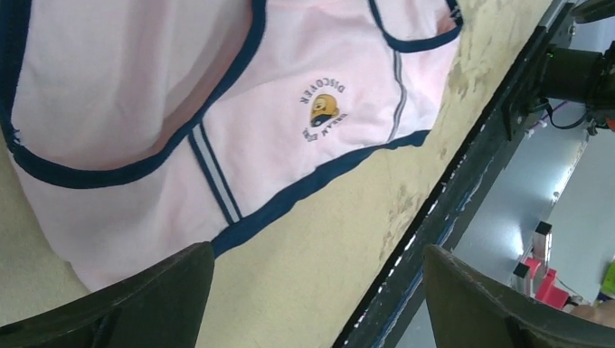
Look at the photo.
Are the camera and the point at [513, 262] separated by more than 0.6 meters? Yes
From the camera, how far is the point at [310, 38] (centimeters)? Roughly 21.2 centimeters.
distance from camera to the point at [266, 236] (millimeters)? 243 millimeters.
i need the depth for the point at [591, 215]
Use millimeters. The camera is 2253 millimeters from the point at [591, 215].
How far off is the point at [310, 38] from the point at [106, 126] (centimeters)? Best guess: 11.1 centimeters.
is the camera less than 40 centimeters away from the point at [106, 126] Yes
